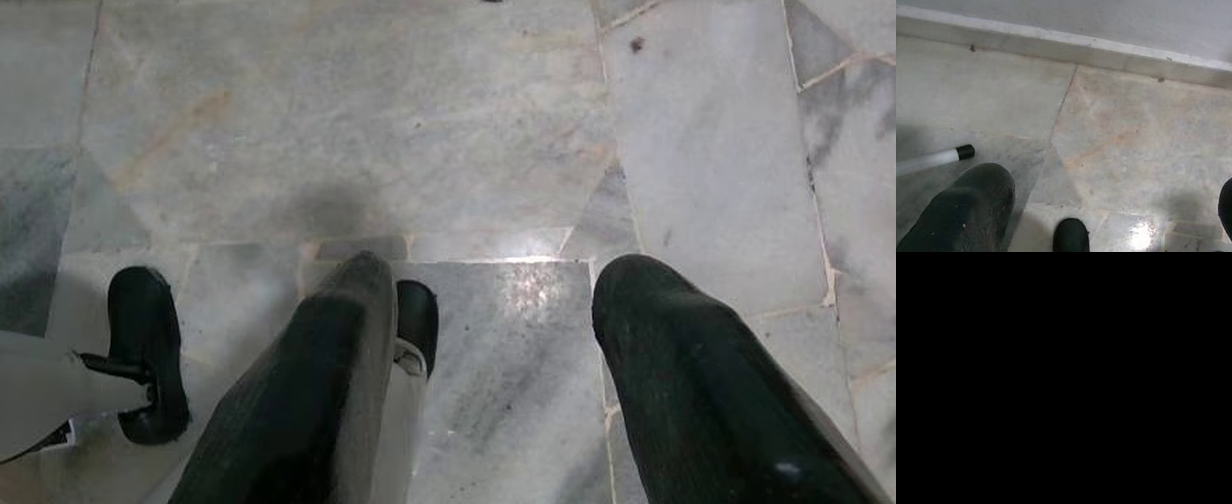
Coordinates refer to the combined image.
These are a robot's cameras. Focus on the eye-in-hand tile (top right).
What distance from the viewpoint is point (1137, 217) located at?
0.64 m

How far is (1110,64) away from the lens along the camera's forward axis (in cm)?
69.0

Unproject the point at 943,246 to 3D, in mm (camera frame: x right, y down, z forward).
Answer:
(-22, 22, 61)

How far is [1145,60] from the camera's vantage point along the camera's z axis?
64.9 cm

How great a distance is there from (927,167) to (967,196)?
63.3cm

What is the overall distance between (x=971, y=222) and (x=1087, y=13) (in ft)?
1.73

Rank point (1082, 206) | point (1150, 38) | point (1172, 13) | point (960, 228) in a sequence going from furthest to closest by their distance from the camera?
point (1082, 206)
point (1150, 38)
point (1172, 13)
point (960, 228)

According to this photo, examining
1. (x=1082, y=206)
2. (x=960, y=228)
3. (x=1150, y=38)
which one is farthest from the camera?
(x=1082, y=206)

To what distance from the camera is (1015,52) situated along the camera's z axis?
717 mm

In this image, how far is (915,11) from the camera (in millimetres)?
649

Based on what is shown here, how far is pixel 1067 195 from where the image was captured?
0.66 meters

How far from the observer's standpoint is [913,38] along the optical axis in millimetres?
736

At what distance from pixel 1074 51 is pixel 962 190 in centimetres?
61.0

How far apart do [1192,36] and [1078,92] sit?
9.77 inches

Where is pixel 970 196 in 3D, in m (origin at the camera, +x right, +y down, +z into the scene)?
(-0.021, 0.016, 0.077)

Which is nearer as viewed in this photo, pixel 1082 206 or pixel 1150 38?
pixel 1150 38

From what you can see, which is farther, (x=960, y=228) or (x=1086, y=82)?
(x=1086, y=82)

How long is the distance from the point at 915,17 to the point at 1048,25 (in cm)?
24.6

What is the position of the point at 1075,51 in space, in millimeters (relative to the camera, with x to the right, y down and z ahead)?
(23, -142, 667)

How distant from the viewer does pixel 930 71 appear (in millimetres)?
721

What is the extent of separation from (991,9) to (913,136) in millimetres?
293

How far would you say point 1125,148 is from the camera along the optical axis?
2.217 ft
